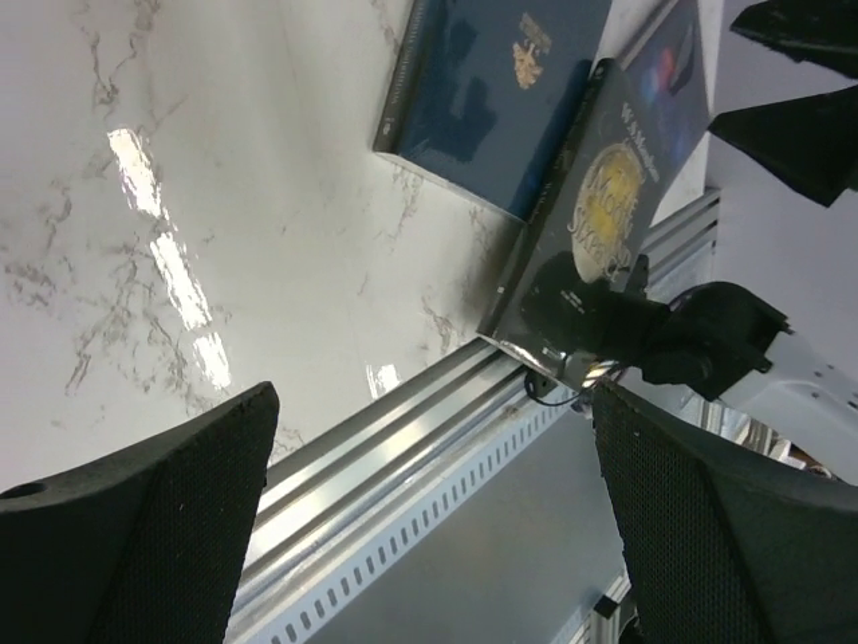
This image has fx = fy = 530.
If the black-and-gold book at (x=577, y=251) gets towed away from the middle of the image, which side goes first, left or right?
right
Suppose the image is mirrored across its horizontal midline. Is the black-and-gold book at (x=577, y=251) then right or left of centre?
right
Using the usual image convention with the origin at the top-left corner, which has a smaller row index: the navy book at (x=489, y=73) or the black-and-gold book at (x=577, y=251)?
the navy book
